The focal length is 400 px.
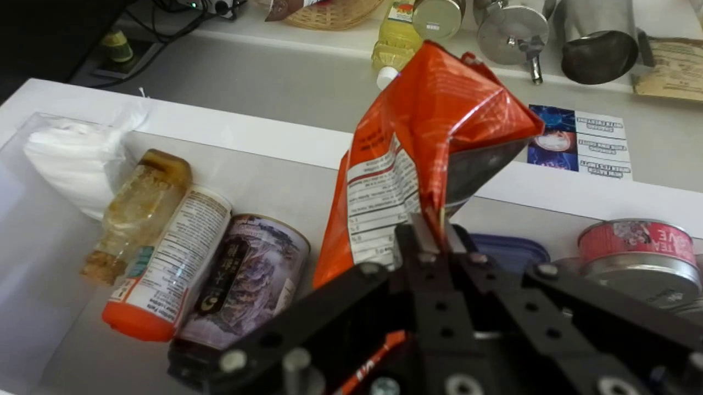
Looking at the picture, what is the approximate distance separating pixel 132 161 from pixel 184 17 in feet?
1.669

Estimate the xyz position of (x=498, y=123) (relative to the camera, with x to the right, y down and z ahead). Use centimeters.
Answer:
(6.0, -3.1, 16.3)

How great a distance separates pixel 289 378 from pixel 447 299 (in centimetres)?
4.2

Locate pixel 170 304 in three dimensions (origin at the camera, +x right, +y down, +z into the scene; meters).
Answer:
(-0.155, 0.091, 0.346)

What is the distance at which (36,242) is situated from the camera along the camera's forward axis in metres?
0.384

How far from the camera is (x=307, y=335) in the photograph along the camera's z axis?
3.68 inches

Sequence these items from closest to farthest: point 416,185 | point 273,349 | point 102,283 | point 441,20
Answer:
point 273,349, point 416,185, point 102,283, point 441,20

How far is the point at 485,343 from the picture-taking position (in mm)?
95

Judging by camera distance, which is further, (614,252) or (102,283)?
(102,283)

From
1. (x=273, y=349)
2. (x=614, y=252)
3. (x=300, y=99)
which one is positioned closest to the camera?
(x=273, y=349)

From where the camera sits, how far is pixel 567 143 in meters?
0.583

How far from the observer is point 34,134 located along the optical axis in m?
0.345

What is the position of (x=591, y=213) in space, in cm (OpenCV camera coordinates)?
(16.8, 1.0, 28.1)

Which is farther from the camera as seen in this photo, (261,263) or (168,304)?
(261,263)

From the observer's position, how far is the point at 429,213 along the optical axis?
0.505 feet

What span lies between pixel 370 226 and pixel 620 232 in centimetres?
18.2

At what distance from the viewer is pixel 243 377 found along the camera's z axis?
0.269ft

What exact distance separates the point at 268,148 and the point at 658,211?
28.8 cm

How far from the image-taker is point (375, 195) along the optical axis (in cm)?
18.9

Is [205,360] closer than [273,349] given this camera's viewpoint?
No

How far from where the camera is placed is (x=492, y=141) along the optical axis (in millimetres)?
164

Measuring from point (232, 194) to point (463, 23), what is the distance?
1.644ft

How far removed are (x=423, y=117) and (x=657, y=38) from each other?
2.254 feet
